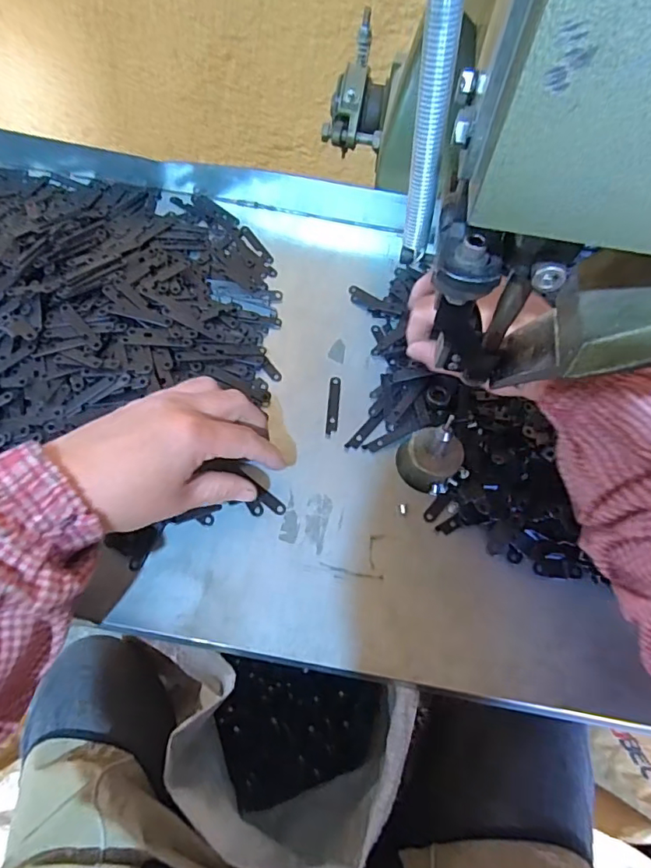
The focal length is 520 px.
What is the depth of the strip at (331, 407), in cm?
41.7
